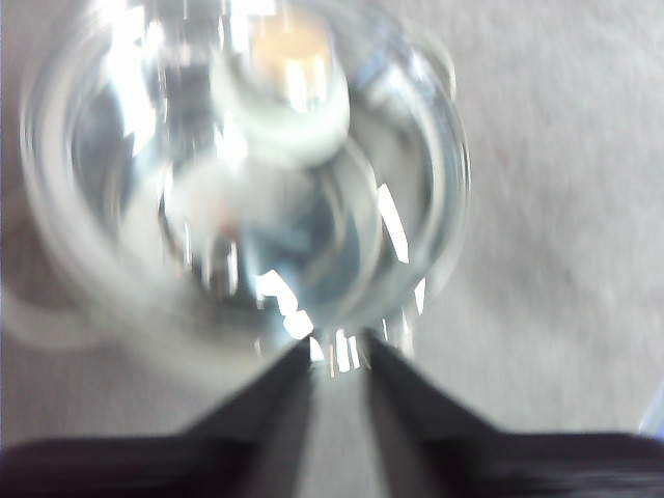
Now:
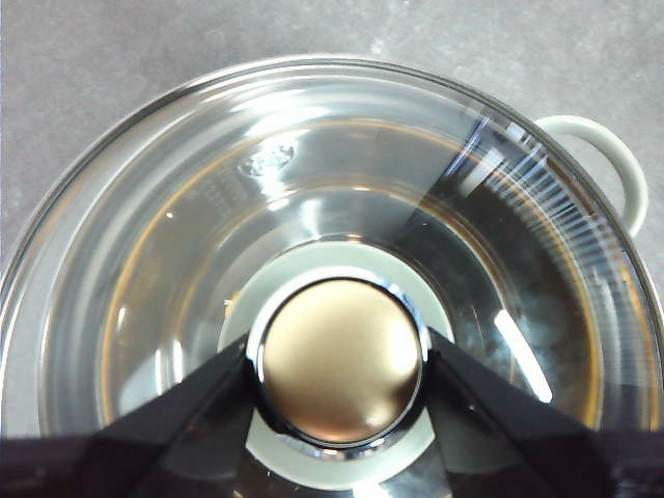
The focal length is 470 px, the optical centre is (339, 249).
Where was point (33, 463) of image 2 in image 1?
on the gripper
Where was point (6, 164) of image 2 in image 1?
out of view
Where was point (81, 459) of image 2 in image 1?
on the gripper
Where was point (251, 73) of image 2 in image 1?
out of view
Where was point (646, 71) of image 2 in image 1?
[462, 65]
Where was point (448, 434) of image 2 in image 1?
on the gripper
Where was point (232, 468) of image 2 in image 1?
on the gripper
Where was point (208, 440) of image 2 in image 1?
on the gripper
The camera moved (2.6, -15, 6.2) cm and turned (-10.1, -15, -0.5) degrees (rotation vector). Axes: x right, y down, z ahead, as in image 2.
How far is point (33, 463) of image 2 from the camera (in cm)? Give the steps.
Same point in image 1: it moves with the camera, so can't triangulate
Estimated depth ≈ 5.4 cm
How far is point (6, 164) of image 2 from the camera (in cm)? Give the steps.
Same point in image 1: out of view, so can't triangulate
Estimated depth ≈ 35.3 cm
